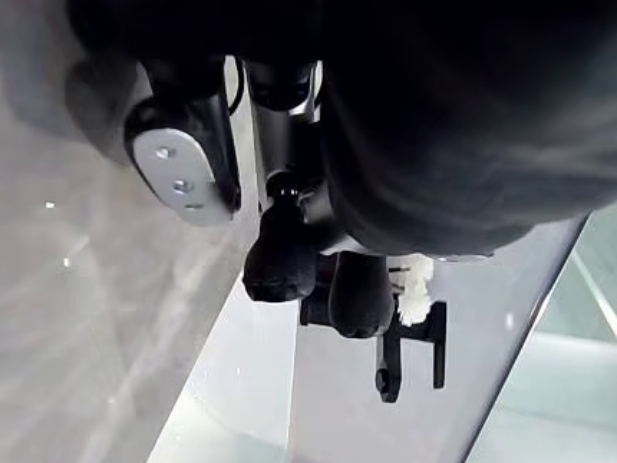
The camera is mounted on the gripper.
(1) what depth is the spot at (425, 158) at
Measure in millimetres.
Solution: Its depth is about 61 mm.
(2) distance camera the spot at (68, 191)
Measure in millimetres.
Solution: The depth is 90 mm.
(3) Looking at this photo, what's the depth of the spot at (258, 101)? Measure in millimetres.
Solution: Looks like 105 mm.
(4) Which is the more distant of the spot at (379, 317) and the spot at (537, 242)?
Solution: The farther one is the spot at (537, 242).
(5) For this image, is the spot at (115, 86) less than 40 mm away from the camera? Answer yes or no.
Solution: no
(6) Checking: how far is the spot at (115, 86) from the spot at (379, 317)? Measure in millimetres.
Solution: About 78 mm, straight-line.
